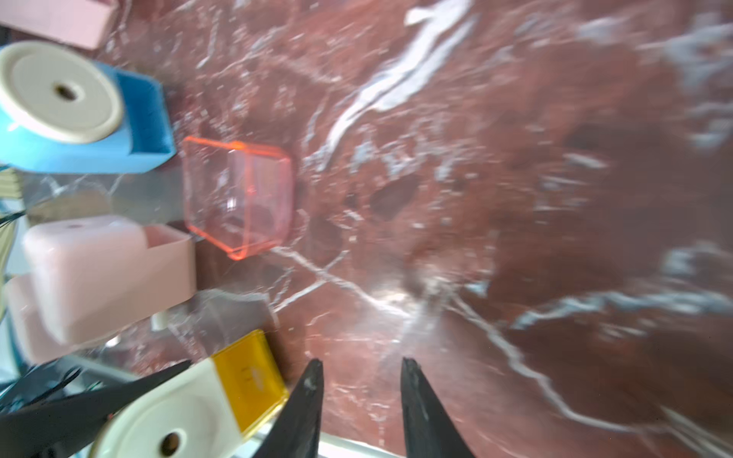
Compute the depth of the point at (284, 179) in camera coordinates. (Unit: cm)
The point at (284, 179) is at a depth of 15.3 centimetres.
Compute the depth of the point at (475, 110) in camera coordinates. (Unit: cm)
The point at (475, 110) is at a depth of 10.0 centimetres.
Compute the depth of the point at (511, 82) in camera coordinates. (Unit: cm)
The point at (511, 82) is at a depth of 9.3 centimetres.
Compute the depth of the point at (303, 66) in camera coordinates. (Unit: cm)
The point at (303, 66) is at a depth of 13.4 centimetres.
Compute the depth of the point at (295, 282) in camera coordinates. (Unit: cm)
The point at (295, 282) is at a depth of 16.2 centimetres.
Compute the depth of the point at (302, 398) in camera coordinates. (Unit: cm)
The point at (302, 398) is at a depth of 7.4 centimetres.
